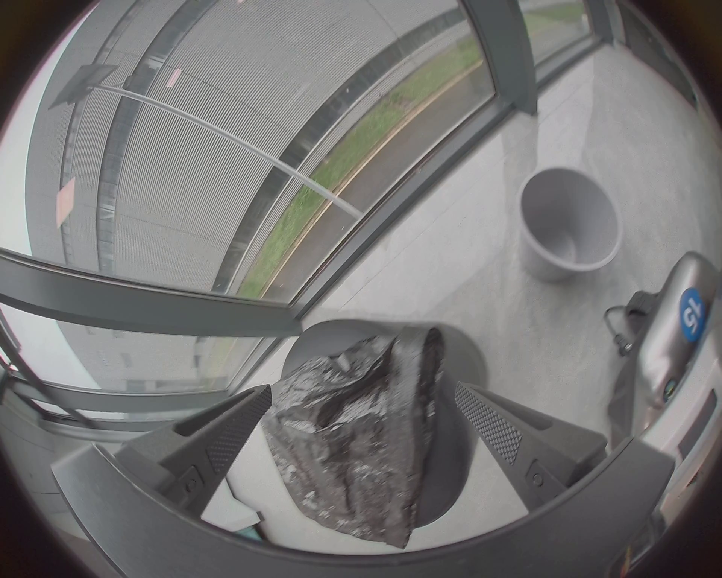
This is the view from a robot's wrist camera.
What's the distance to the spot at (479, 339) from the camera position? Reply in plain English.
51.1 centimetres or so.

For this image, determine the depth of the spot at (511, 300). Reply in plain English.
The depth is 47.1 centimetres.

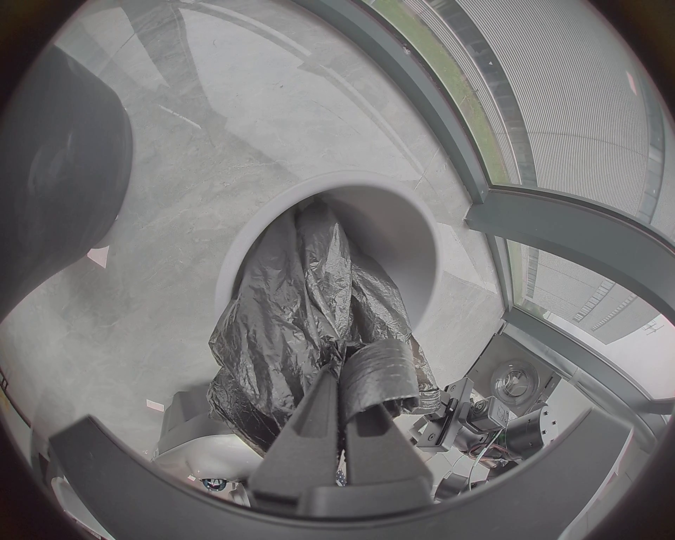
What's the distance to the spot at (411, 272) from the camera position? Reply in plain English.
21.7 centimetres or so.

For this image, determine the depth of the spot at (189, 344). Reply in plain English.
The depth is 32.9 centimetres.

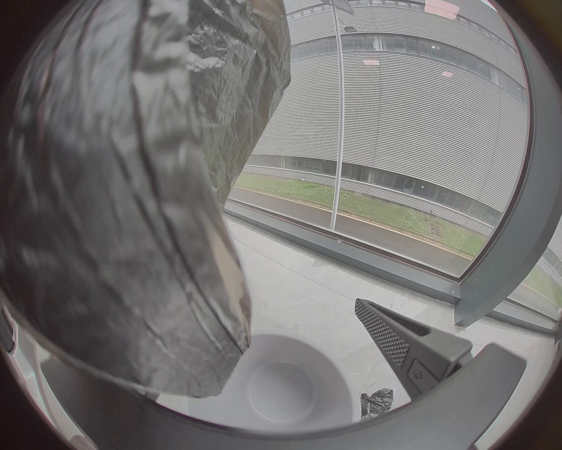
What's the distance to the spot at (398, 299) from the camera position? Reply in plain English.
37.5 centimetres or so.

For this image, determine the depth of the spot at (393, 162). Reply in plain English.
The depth is 33.6 centimetres.

